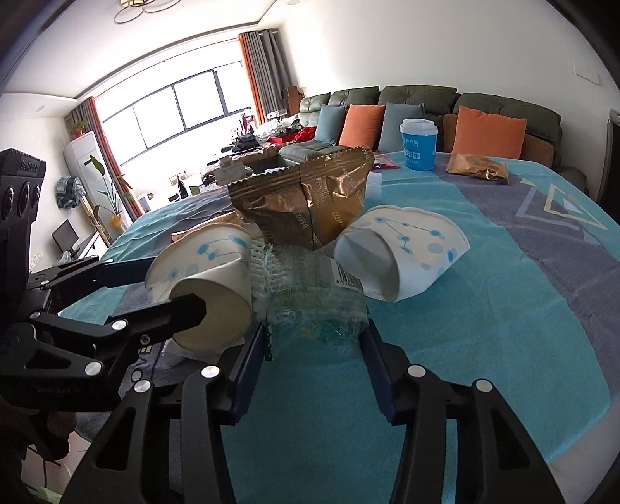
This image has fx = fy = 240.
the spot at column 315, row 115 camera distance: 227 cm
straight-line distance the spot at column 304, row 113 to the spot at column 304, row 318: 308 cm
the spot at column 422, row 111 or the spot at column 304, row 113 nearer camera: the spot at column 422, row 111
lens-to-spot at column 260, row 278 distance: 12 cm
closer to camera (the spot at column 309, row 451 vs the spot at column 481, row 287): the spot at column 309, row 451
3D dist the spot at column 422, row 111 to the spot at column 309, row 451: 153 cm
camera-to-spot at column 304, row 318 distance: 11 cm
